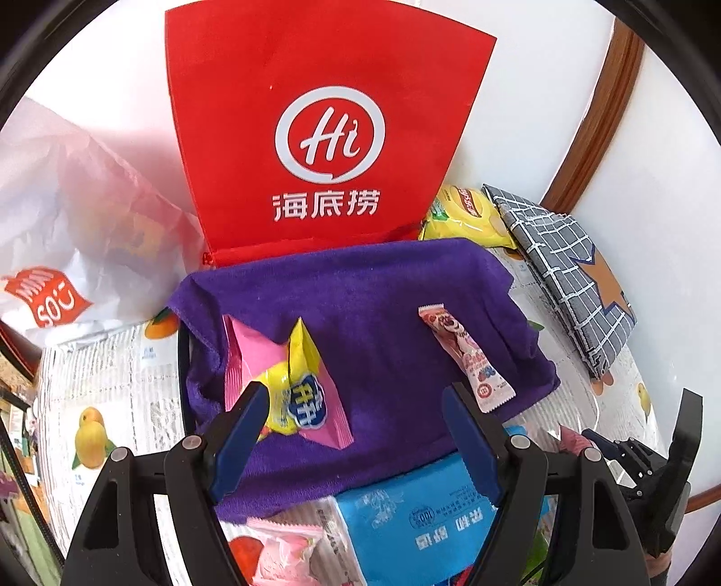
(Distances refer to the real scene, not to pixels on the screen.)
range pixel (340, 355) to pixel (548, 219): 50 cm
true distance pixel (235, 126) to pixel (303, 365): 17 cm
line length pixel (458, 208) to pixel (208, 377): 36 cm
